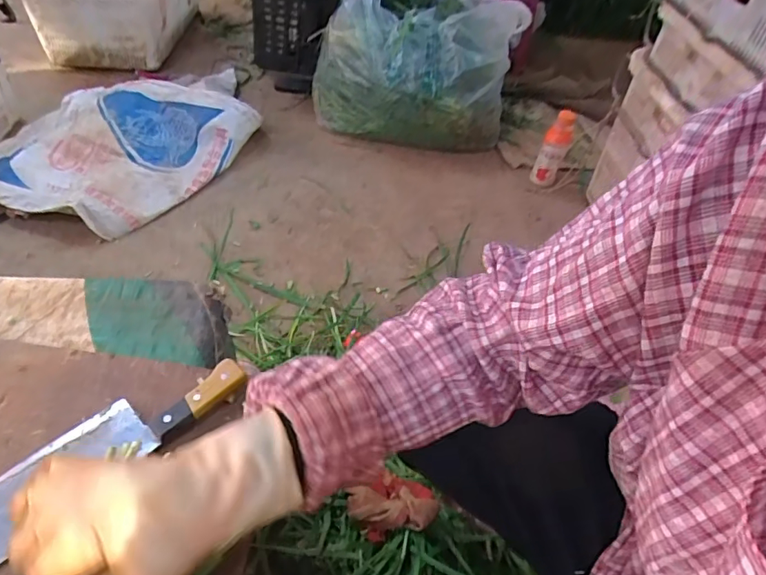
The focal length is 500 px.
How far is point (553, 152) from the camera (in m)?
1.274
